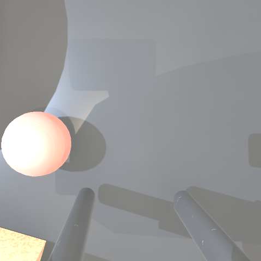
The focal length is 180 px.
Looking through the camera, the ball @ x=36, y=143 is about 4 in away.
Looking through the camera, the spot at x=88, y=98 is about 5 in away.
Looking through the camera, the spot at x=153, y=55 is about 6 in away.
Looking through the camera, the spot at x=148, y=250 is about 6 in away.
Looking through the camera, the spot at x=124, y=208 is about 6 in away.
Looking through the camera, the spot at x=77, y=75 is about 5 in away.
